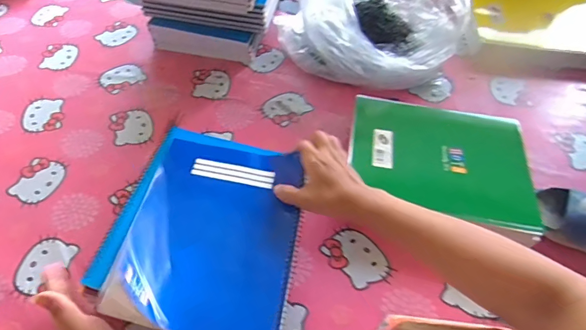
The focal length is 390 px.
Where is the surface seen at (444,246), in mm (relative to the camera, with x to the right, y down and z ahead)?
(150, 81, 418)

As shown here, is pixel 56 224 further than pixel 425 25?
No

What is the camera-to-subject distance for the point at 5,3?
84.0 cm

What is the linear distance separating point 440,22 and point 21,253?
2.511ft

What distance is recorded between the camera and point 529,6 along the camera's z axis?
0.966 meters

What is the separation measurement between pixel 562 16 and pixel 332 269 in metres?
1.035

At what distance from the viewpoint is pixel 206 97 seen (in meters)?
0.711

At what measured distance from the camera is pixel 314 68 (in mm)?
754

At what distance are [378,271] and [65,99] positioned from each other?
60.9 cm

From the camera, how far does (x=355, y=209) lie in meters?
0.463

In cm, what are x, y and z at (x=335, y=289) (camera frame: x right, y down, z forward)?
(5.3, 16.0, 52.8)

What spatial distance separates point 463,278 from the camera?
413 mm

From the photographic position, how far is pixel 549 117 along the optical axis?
2.436 feet

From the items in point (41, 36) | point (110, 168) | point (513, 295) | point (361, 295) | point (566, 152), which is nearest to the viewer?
point (513, 295)

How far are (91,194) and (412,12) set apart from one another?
66.1 centimetres

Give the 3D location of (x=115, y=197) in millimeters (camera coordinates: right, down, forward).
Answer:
(-272, 49, 578)

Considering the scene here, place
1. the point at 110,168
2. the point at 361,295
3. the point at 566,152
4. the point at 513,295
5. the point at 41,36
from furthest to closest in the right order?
the point at 41,36, the point at 566,152, the point at 110,168, the point at 361,295, the point at 513,295

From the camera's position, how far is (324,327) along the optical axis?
500mm

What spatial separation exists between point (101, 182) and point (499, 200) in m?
0.700

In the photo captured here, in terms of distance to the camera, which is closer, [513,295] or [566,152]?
[513,295]

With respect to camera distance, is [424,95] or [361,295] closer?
[361,295]

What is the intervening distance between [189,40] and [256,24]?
0.144m

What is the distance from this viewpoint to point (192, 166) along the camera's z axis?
1.760 feet
